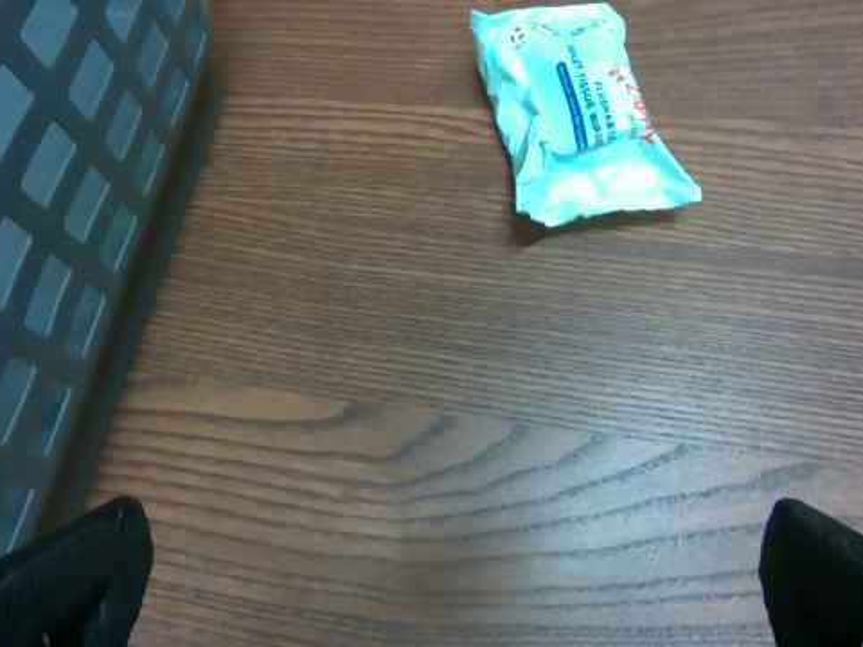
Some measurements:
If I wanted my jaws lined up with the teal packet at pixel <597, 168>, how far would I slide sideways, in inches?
right by 2.5 in
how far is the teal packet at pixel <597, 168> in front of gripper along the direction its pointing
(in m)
0.184 m
